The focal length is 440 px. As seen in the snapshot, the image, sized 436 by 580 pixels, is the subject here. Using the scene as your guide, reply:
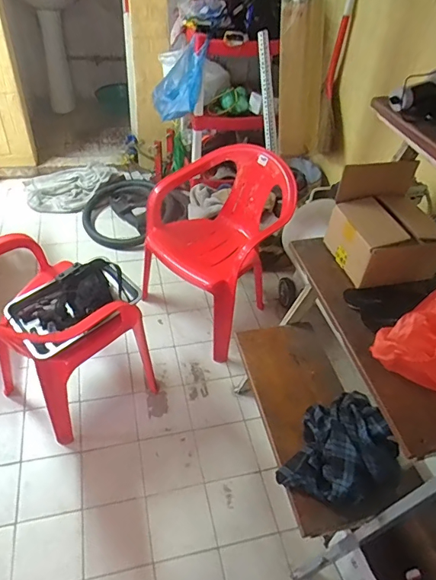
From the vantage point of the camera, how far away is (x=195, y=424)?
1589 millimetres

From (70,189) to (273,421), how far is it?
178.8cm

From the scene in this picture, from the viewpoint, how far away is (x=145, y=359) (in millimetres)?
1555

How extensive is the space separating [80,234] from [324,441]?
5.411 ft

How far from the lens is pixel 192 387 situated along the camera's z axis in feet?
5.57

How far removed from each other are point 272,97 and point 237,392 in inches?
49.49

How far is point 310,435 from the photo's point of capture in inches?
43.86

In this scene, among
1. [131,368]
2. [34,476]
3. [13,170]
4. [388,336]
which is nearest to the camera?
[388,336]

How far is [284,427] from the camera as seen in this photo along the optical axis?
1.22 m

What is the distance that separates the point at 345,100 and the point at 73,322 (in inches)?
58.05

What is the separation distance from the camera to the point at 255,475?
1.46m

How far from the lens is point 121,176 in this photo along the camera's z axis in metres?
2.39

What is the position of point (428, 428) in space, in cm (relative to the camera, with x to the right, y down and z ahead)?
(38.9, 25.7, 81.2)

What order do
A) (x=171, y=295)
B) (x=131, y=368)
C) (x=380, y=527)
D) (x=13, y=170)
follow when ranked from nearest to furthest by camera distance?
(x=380, y=527), (x=131, y=368), (x=171, y=295), (x=13, y=170)

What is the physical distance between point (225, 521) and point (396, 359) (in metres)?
0.84

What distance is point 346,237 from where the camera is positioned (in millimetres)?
1061

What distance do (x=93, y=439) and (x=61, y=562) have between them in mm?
365

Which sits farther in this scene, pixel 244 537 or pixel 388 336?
pixel 244 537

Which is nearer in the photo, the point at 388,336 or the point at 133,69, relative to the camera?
the point at 388,336

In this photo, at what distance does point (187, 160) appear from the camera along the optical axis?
2.45 m

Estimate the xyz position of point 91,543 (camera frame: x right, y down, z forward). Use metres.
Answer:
(-0.376, 0.753, 1.303)

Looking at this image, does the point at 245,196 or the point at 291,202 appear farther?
the point at 245,196

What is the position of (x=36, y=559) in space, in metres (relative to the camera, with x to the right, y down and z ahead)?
(-0.521, 0.778, 1.266)
